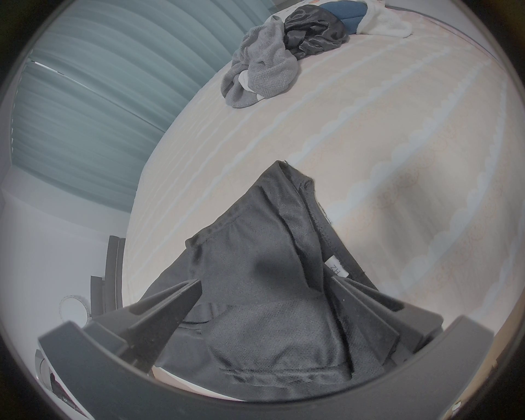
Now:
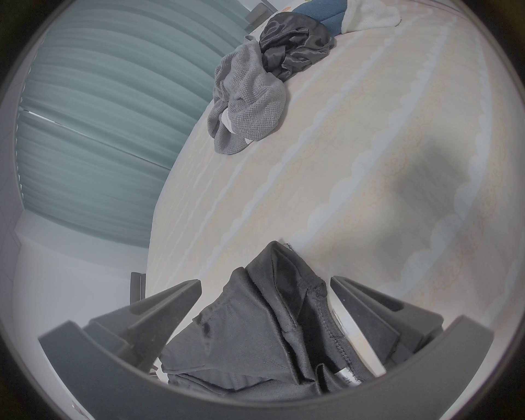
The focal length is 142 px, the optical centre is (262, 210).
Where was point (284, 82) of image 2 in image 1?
[298, 60]
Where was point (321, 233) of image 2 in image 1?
[312, 151]
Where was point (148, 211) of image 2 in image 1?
[135, 173]
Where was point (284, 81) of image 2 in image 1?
[298, 59]
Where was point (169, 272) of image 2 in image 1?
[156, 218]
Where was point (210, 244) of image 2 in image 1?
[209, 176]
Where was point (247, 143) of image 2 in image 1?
[258, 100]
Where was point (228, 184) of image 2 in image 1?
[235, 129]
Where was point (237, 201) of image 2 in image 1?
[243, 139]
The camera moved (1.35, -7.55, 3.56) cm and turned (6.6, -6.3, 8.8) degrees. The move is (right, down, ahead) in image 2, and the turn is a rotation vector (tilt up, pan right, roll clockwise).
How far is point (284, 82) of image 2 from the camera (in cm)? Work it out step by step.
Same point in image 1: (298, 60)
Lens distortion: too large to triangulate
Depth by eye ≈ 21.3 cm
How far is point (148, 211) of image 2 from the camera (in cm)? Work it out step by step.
Same point in image 1: (135, 173)
Lens distortion: too large to triangulate
Depth by eye ≈ 158.2 cm
